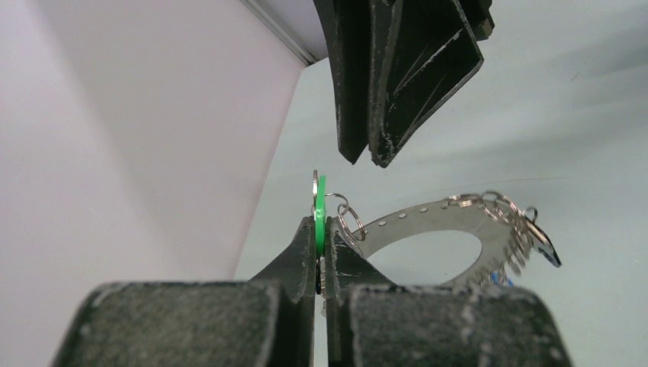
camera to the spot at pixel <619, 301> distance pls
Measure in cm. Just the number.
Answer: 31.0
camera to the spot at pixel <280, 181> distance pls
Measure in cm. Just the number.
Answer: 75.9
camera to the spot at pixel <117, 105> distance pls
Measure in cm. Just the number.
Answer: 58.8
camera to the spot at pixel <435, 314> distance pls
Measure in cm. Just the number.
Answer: 3.3
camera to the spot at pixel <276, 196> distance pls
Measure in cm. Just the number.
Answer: 74.6
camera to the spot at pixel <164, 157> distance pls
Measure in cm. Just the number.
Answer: 64.0
